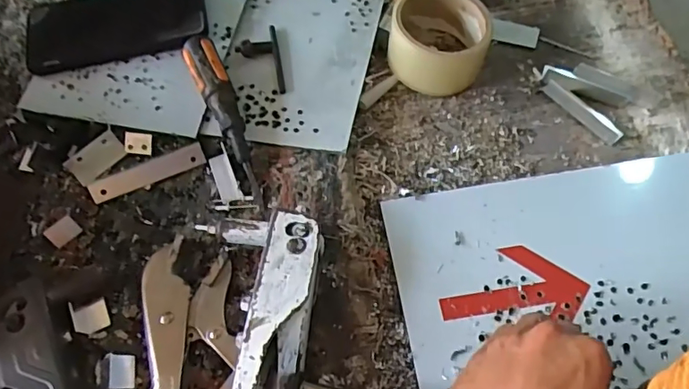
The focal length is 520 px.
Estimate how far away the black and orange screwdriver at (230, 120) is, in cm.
42.8
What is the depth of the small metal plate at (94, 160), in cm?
43.1
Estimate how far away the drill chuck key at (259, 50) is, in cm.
46.6
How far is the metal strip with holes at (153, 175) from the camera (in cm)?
42.6
